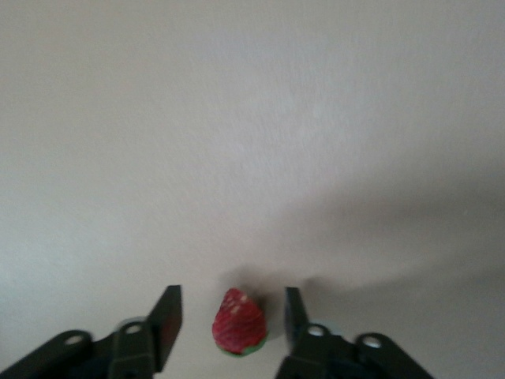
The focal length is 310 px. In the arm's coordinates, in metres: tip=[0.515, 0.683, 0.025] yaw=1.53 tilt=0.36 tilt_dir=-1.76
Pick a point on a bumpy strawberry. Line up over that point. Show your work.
Bumpy strawberry: pixel (239, 327)
Spot straight below the gripper: (253, 283)
Error right in the picture ≈ -0.001 m
Error up in the picture ≈ -0.018 m
Picture right, in the arm's axes = (cos(yaw), sin(yaw)) = (cos(1.53), sin(1.53)) = (0.041, 0.999)
Picture up, in the arm's axes = (-sin(yaw), cos(yaw)) = (-0.999, 0.041)
Move = error right × picture right + error up × picture up = -0.001 × (0.041, 0.999) + (-0.018) × (-0.999, 0.041) = (0.018, -0.002) m
Target = tip + move = (0.515, 0.683) + (0.018, -0.002) = (0.533, 0.681) m
Distance to move = √(0.018² + (-0.002)²) = 0.018 m
Lined up to begin with (within 0.02 m)? 0.018 < 0.02, so yes
